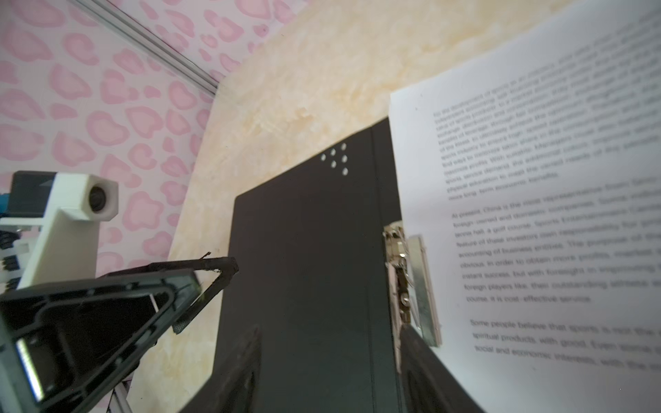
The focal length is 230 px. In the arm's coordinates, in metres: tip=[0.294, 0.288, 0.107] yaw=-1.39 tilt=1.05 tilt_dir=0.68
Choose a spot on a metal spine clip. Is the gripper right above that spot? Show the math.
Metal spine clip: at (412, 279)
Going straight down, the gripper lands at: (413, 327)
Error right in the picture ≈ 0.003 m
Error up in the picture ≈ 0.030 m
Picture right, in the arm's axes = (cos(yaw), sin(yaw)) = (cos(-1.39), sin(-1.39)) = (0.180, -0.984)
Picture up, in the arm's axes = (-sin(yaw), cos(yaw)) = (0.984, 0.180)
Move = error right × picture right + error up × picture up = 0.003 × (0.180, -0.984) + 0.030 × (0.984, 0.180) = (0.030, 0.002) m
Target = tip + move = (0.294, 0.288) + (0.030, 0.002) = (0.324, 0.290) m
Distance to move = √(0.030² + 0.002²) = 0.030 m
Lined up (within 0.02 m)? 0.030 ≥ 0.02, so no
